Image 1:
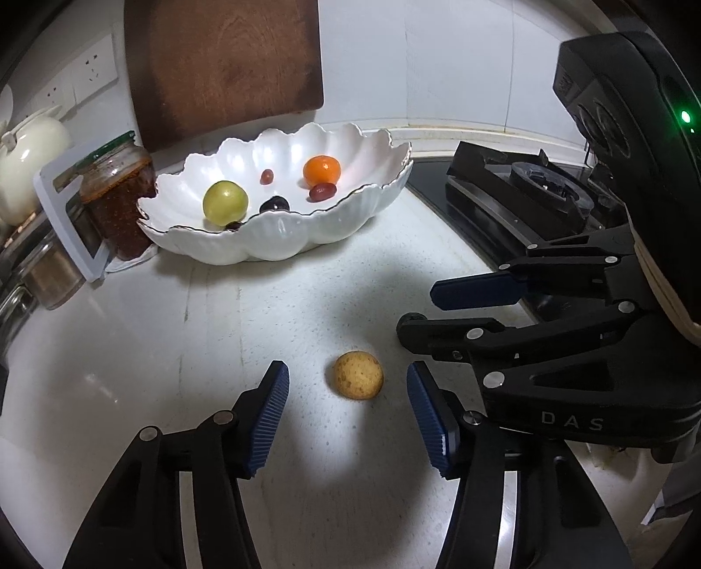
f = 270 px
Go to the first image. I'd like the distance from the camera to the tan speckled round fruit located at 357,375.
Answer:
130mm
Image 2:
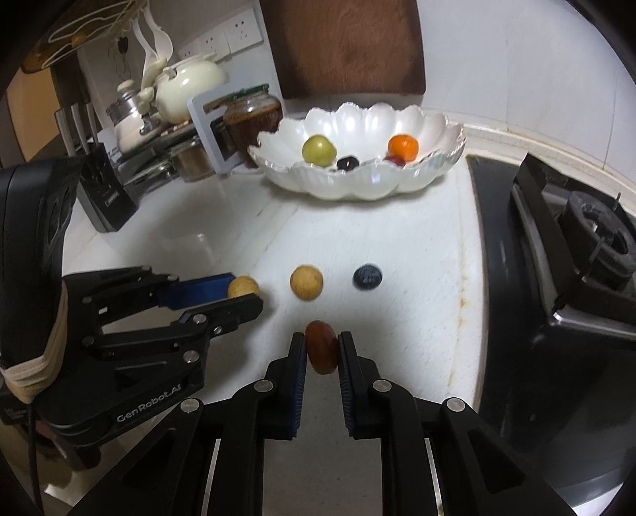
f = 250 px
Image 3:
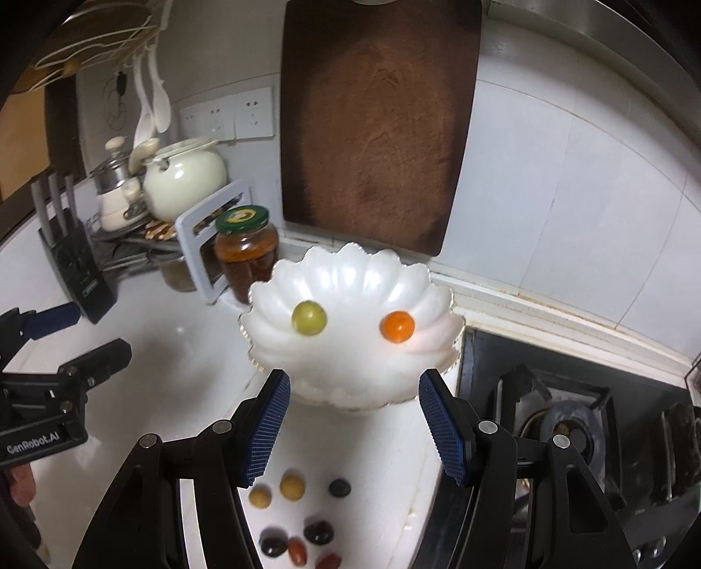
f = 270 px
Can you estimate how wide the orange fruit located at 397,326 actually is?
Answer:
46mm
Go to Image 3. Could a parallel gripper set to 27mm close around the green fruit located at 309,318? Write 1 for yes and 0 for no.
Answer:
0
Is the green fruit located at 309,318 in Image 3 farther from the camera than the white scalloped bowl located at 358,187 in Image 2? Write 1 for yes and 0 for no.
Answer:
1
